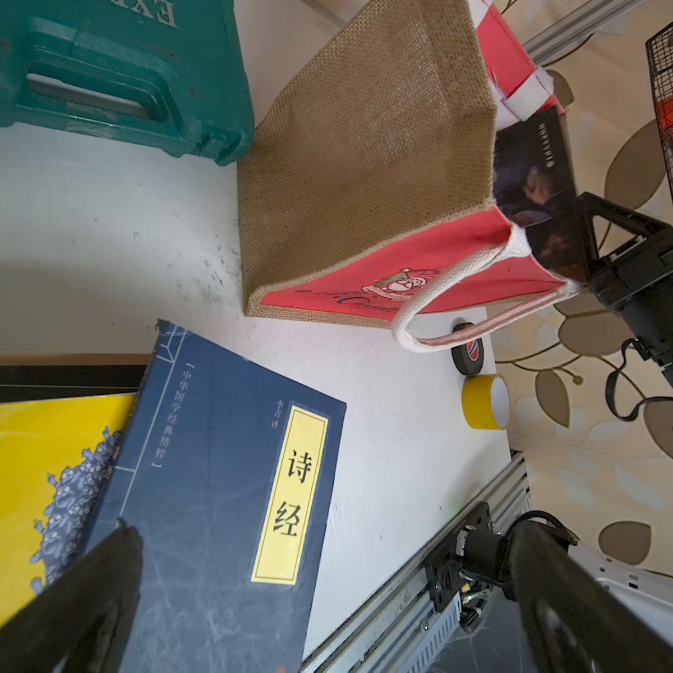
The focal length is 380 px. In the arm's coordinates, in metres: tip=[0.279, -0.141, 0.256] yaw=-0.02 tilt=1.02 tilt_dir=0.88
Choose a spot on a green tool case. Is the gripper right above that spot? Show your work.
Green tool case: pixel (129, 71)
Where the gripper would land: (152, 501)
Error right in the picture ≈ -0.022 m
Error up in the picture ≈ 0.273 m
Picture right, in the arm's axes = (cos(yaw), sin(yaw)) = (cos(-0.02), sin(-0.02)) = (1.000, -0.020)
Picture up, in the arm's axes = (-sin(yaw), cos(yaw)) = (0.020, 1.000)
Move = error right * picture right + error up * picture up = -0.022 * (1.000, -0.020) + 0.273 * (0.020, 1.000) = (-0.017, 0.273) m
New position = tip + move = (0.279, -0.141) + (-0.017, 0.273) = (0.262, 0.132) m
Length of the move = sqrt((-0.017)^2 + 0.273^2) = 0.274 m
Lined up (within 0.02 m)? 0.274 >= 0.02, so no
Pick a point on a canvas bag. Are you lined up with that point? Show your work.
Canvas bag: pixel (380, 236)
Where the gripper would land: (152, 501)
Error right in the picture ≈ 0.123 m
Error up in the picture ≈ 0.156 m
Picture right, in the arm's axes = (cos(yaw), sin(yaw)) = (cos(-0.02), sin(-0.02)) = (1.000, -0.020)
Picture up, in the arm's axes = (-sin(yaw), cos(yaw)) = (0.020, 1.000)
Move = error right * picture right + error up * picture up = 0.123 * (1.000, -0.020) + 0.156 * (0.020, 1.000) = (0.126, 0.154) m
New position = tip + move = (0.279, -0.141) + (0.126, 0.154) = (0.405, 0.013) m
Length of the move = sqrt(0.126^2 + 0.154^2) = 0.199 m
Lined up (within 0.02 m)? 0.199 >= 0.02, so no
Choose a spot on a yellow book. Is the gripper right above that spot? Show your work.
Yellow book: pixel (28, 454)
Where the gripper would land: (152, 501)
Error right in the picture ≈ -0.049 m
Error up in the picture ≈ 0.021 m
Picture right, in the arm's axes = (cos(yaw), sin(yaw)) = (cos(-0.02), sin(-0.02)) = (1.000, -0.020)
Picture up, in the arm's axes = (-sin(yaw), cos(yaw)) = (0.020, 1.000)
Move = error right * picture right + error up * picture up = -0.049 * (1.000, -0.020) + 0.021 * (0.020, 1.000) = (-0.049, 0.022) m
New position = tip + move = (0.279, -0.141) + (-0.049, 0.022) = (0.230, -0.119) m
Length of the move = sqrt((-0.049)^2 + 0.022^2) = 0.054 m
Lined up (within 0.02 m)? 0.054 >= 0.02, so no
